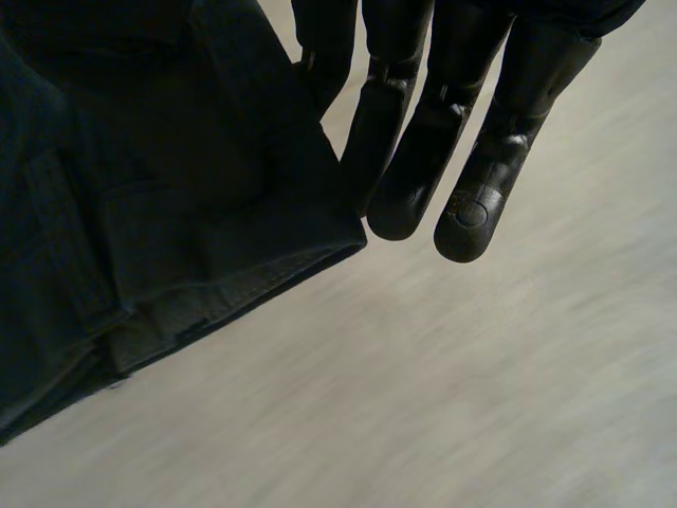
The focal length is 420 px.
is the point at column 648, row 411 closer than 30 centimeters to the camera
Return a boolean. false
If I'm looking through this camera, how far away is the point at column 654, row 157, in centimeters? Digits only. 62.1
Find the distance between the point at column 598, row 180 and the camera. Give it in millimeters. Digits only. 608
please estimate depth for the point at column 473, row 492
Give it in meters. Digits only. 0.532
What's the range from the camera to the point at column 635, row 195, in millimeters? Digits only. 609
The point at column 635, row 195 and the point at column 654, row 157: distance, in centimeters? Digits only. 7.1
